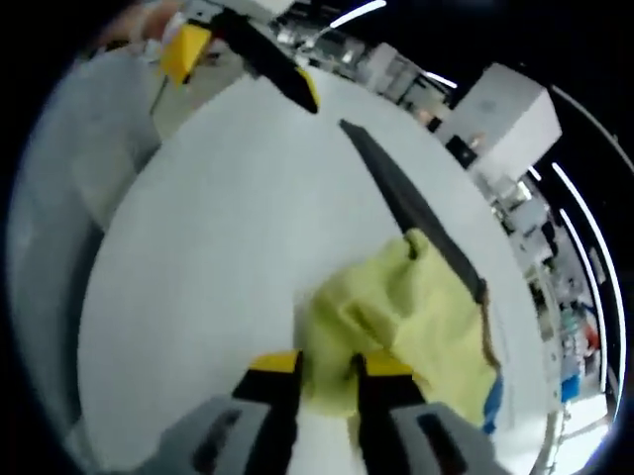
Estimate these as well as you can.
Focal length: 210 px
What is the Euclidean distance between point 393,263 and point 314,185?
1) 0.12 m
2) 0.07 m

1)

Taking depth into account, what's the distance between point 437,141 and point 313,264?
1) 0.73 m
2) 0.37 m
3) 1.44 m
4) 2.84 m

3)

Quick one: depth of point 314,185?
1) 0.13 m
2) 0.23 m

2)

